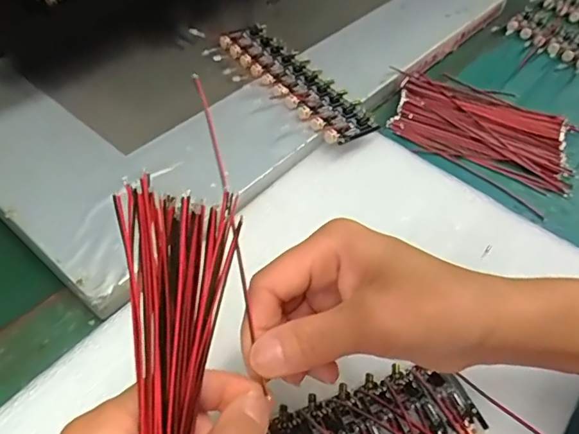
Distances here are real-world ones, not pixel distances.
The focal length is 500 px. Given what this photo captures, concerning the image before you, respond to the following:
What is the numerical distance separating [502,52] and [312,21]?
0.673 ft

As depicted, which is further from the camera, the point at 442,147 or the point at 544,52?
the point at 544,52

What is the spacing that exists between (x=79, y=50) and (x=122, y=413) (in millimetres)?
399

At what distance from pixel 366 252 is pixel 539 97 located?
0.378 m

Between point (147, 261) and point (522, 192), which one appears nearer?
point (147, 261)

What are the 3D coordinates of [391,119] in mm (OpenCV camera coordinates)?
(84, -80, 418)

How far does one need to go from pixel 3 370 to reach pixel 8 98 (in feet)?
0.678

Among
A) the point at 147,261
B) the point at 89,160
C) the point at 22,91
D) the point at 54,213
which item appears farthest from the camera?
the point at 22,91

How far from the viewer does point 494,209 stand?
35.2 centimetres

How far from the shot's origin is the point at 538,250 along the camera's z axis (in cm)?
33.2

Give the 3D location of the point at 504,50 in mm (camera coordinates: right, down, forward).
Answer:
(213, -165, 499)

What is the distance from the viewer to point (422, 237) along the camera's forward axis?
33.4cm

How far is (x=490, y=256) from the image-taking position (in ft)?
1.071

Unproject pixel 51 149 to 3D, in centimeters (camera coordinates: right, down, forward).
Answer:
(-16.1, -4.5, 34.1)

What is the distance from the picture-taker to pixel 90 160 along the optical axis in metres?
0.337

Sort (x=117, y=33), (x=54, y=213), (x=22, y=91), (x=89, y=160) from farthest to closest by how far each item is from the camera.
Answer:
1. (x=117, y=33)
2. (x=22, y=91)
3. (x=89, y=160)
4. (x=54, y=213)

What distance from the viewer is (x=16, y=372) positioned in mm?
263

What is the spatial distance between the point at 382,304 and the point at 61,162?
0.250m

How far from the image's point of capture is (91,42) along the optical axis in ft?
1.523

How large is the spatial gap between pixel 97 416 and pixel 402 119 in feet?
1.090

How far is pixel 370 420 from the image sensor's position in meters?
0.249

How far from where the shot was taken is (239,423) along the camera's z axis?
6.68 inches

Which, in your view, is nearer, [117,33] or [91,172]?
[91,172]
